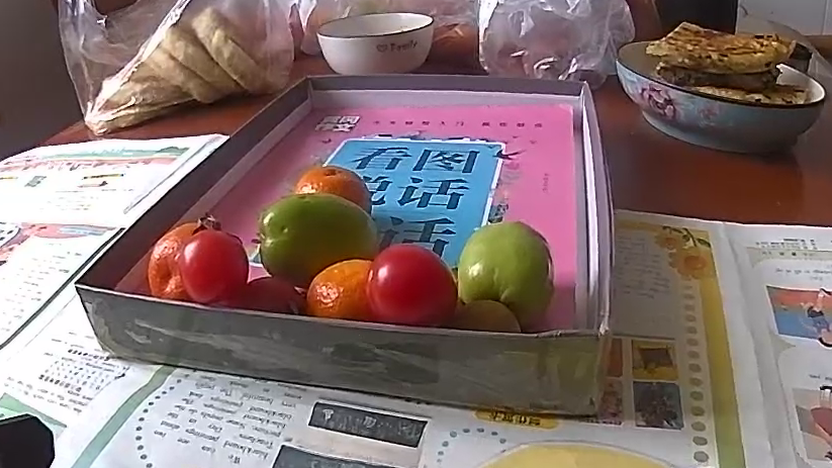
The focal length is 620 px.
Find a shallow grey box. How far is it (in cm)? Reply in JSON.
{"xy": [471, 368], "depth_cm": 21.8}
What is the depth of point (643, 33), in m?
0.587
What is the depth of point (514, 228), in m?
0.242
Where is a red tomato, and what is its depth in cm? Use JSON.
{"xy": [409, 281], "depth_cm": 21.1}
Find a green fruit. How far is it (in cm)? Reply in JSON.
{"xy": [504, 263], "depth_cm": 23.1}
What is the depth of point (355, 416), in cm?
23.3
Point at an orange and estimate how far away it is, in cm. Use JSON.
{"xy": [336, 295], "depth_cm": 23.2}
